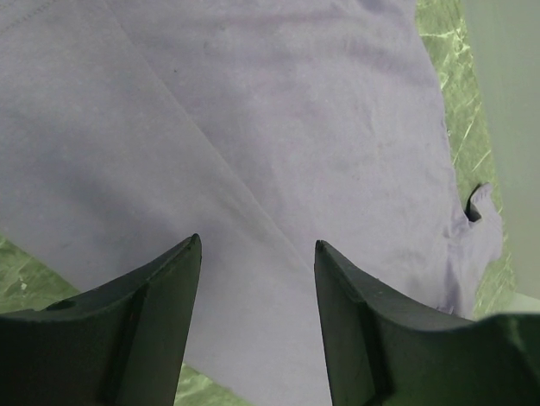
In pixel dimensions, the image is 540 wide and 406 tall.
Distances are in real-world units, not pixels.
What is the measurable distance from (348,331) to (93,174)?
0.14m

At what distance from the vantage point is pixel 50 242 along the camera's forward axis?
16.3cm

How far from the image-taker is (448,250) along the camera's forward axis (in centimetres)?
47.5

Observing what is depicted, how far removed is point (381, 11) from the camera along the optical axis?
0.28m

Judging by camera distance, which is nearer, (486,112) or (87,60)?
(87,60)

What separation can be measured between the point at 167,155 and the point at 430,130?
0.30m

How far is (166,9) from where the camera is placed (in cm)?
17.5

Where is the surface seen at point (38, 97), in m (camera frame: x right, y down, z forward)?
(-0.103, -0.047, 0.149)

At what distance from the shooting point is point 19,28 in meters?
0.14

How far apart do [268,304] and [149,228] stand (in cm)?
12.0

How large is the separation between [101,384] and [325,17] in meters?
0.26

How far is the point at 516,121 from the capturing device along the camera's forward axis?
1.455ft

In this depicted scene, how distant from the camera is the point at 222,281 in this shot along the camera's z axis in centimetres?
23.3

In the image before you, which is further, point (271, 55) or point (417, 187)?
point (417, 187)

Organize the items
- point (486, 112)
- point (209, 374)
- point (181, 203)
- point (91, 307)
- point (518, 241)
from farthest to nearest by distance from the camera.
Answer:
point (518, 241), point (486, 112), point (209, 374), point (181, 203), point (91, 307)

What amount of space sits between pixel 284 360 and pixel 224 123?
0.21 meters

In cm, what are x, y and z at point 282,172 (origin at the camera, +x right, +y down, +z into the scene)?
(0.9, -2.2, 24.8)

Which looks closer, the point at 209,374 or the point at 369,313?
the point at 369,313

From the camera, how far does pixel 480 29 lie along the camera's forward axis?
14.82 inches

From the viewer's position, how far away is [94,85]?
16.1 cm

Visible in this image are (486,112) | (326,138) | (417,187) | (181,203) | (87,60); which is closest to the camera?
(87,60)

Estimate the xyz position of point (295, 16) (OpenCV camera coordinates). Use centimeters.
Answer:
(1.7, -12.6, 22.8)

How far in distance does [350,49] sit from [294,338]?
246mm
